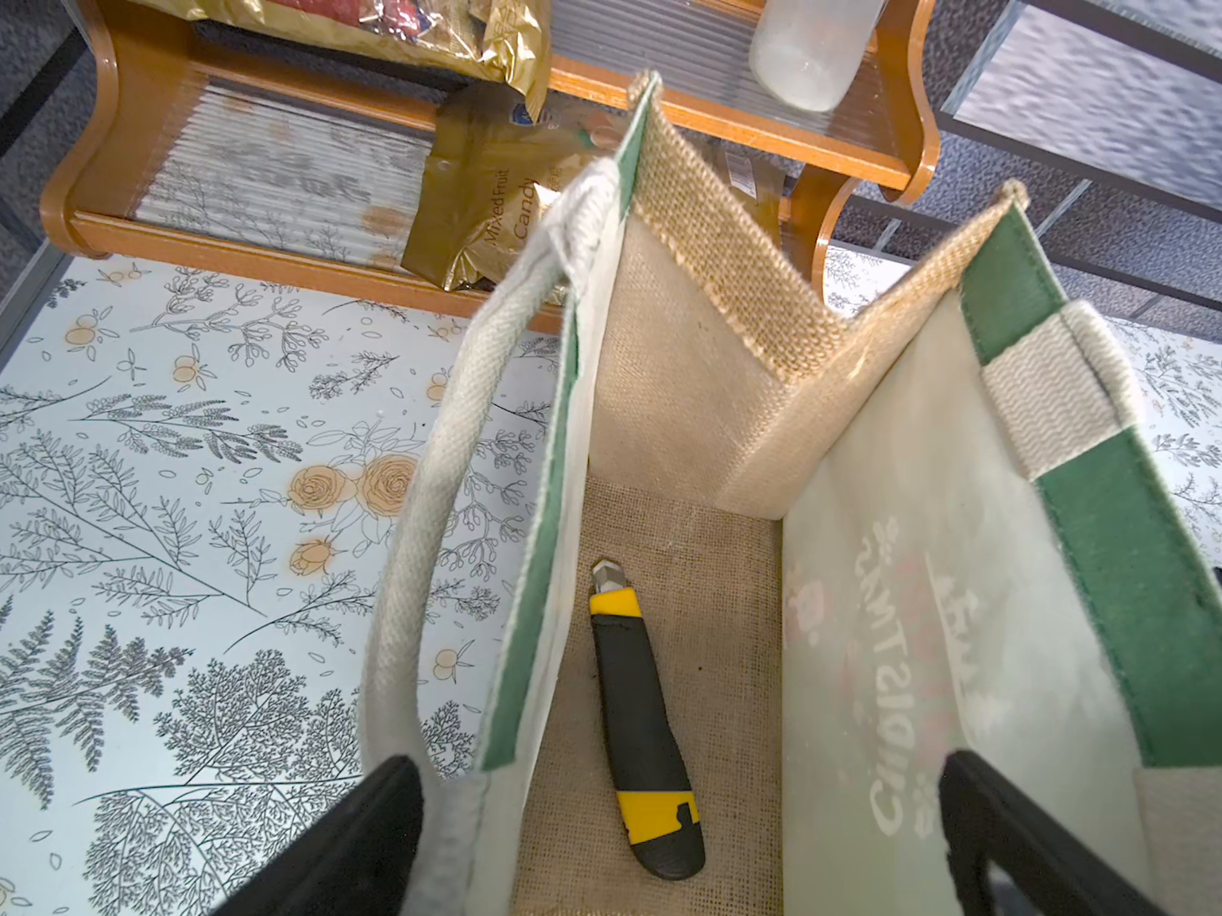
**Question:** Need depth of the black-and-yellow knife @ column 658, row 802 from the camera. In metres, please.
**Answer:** 0.272

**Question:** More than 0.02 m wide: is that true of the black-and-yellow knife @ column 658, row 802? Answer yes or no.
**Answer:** Yes.

